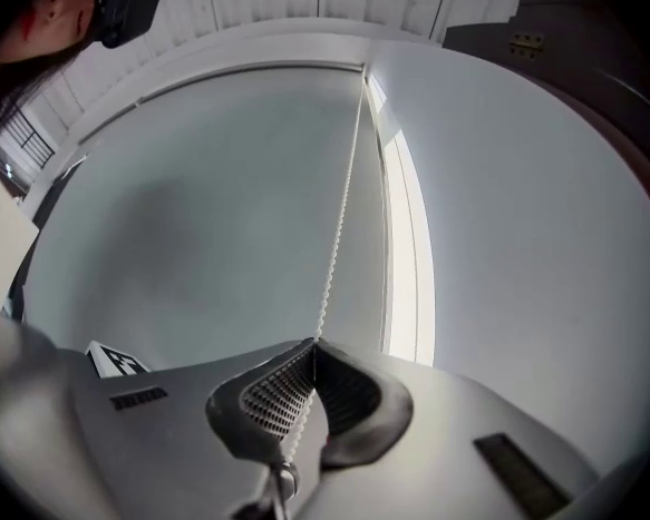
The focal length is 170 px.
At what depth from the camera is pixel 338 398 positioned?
0.08 metres

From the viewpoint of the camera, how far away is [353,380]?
0.07m

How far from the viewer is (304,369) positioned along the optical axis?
0.09 metres

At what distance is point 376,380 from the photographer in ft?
0.21

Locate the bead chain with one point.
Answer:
(337, 237)

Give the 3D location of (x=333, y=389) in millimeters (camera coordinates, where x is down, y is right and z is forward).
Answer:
(74, 6, 83)

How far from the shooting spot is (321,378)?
9.4cm

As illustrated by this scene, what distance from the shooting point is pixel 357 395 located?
69mm

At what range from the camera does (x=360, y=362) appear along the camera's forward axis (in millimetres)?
77

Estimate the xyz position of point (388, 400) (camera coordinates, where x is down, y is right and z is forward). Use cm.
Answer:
(5.2, 2.4, 5.1)

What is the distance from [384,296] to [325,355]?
165mm

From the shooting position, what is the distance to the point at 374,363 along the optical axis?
0.07 m

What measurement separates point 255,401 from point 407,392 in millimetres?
62
